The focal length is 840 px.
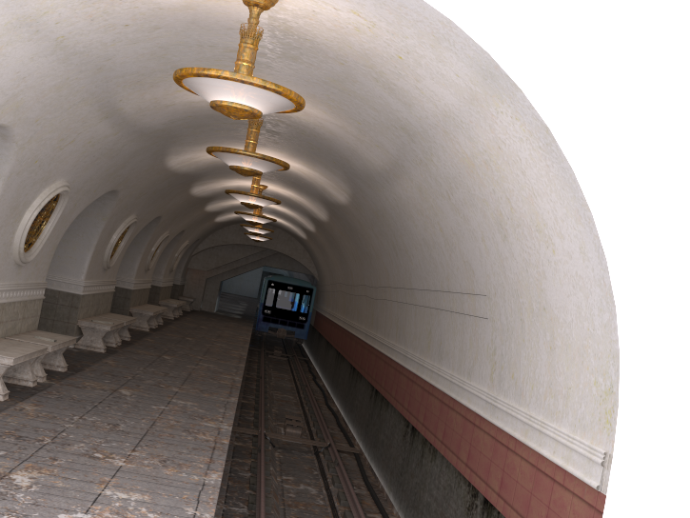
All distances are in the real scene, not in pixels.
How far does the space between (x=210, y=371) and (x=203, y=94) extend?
9984 mm

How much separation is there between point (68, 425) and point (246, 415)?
9.07 metres

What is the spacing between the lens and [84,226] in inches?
593

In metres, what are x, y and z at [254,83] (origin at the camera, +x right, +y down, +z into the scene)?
(-0.63, -1.23, 5.95)

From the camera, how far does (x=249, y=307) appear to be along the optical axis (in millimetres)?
49820

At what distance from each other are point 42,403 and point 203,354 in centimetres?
870

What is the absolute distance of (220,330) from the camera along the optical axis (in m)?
26.3

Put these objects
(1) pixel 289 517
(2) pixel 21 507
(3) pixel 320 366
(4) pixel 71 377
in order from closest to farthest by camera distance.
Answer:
(2) pixel 21 507, (1) pixel 289 517, (4) pixel 71 377, (3) pixel 320 366

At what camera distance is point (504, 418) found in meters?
7.71

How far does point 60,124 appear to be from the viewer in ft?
29.5

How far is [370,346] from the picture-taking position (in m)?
17.3

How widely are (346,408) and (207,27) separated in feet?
45.0

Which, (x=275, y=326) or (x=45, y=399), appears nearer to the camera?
(x=45, y=399)

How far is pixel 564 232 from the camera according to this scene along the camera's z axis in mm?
6006

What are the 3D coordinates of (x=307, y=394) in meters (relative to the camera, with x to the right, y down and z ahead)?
(-0.98, 3.60, 22.28)

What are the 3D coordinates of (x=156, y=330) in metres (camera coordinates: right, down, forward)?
(-4.92, 1.88, 21.92)

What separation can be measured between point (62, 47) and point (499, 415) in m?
5.06

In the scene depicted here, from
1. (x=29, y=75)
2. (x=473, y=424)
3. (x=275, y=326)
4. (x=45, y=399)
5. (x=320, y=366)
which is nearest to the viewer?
(x=29, y=75)

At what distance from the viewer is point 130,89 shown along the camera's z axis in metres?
9.09

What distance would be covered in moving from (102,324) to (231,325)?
1482 cm

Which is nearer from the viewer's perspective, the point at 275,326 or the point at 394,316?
the point at 394,316

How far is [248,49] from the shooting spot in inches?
250

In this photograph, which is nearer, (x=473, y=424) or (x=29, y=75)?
(x=29, y=75)
